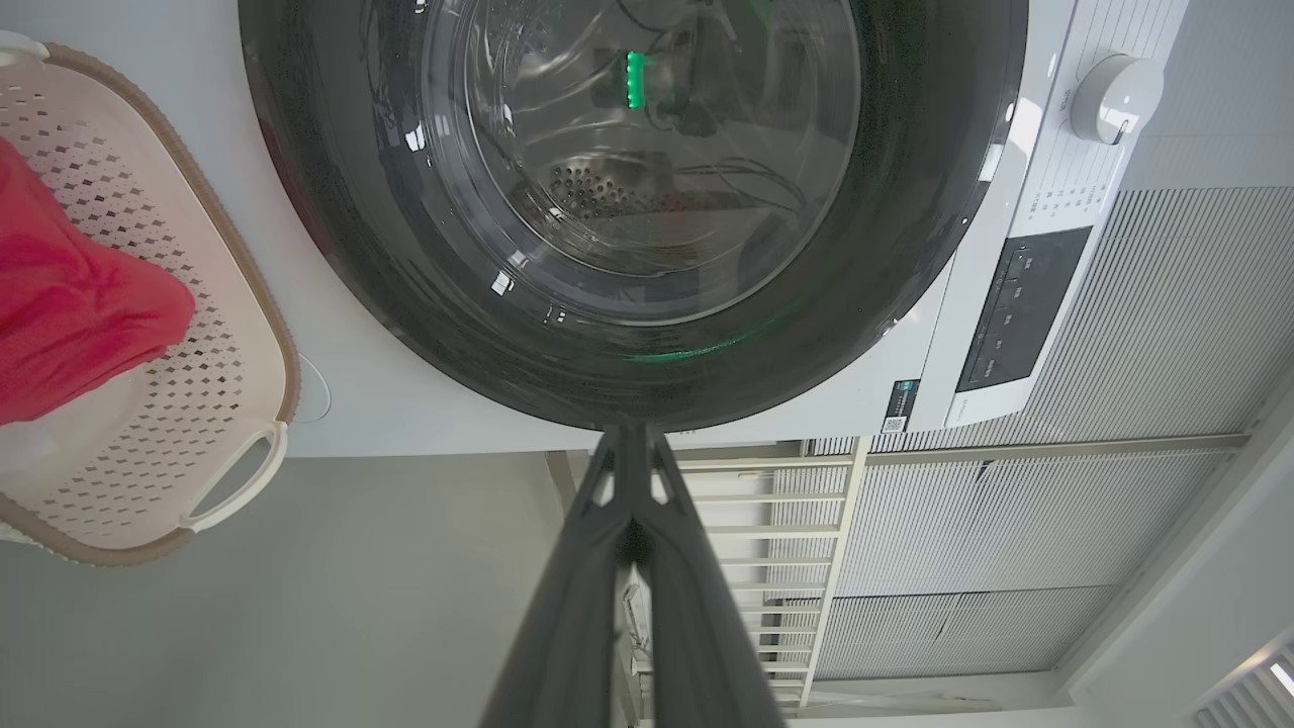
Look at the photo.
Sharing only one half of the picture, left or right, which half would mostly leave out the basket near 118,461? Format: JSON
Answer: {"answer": "right"}
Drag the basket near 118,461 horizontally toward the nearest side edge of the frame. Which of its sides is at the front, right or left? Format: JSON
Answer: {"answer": "left"}
